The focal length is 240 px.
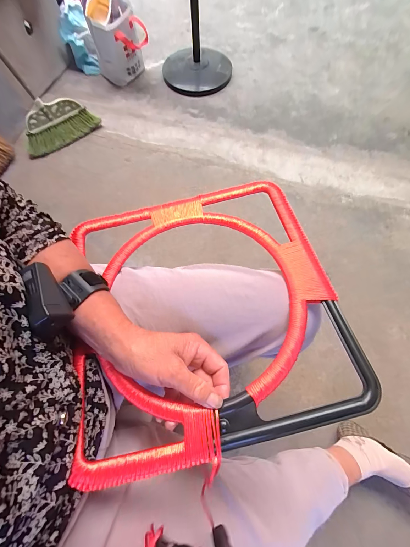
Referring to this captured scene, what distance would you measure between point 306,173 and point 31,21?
1.679 m

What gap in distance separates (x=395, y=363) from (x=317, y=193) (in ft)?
2.322

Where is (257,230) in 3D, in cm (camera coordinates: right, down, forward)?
(7.5, -6.2, 34.3)

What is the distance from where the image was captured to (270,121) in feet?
4.226

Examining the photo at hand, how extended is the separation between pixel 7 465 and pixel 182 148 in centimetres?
130.7

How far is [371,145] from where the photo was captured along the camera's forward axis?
1148mm

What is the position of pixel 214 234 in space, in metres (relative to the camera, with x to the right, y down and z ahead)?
(0.040, -0.163, 1.007)

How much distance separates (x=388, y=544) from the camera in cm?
61.8

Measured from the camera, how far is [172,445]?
239 millimetres

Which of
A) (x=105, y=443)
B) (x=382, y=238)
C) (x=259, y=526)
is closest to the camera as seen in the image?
(x=105, y=443)

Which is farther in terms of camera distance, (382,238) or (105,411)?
(382,238)

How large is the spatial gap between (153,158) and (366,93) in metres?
1.157

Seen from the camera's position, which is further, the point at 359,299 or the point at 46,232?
the point at 359,299

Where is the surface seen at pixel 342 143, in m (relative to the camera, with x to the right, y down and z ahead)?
(0.659, -0.620, 1.146)

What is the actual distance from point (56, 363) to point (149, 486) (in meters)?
0.203

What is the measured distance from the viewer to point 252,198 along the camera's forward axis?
101.1cm

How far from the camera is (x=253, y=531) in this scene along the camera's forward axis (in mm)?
312

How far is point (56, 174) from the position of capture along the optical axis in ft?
3.624

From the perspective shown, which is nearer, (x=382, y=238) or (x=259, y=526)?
(x=259, y=526)

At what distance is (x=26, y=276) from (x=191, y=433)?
0.226 meters

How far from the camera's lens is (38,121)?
1.094 metres

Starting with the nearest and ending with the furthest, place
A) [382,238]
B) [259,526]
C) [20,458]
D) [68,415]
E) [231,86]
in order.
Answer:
[20,458] < [68,415] < [259,526] < [382,238] < [231,86]

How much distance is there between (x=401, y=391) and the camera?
29.84 inches
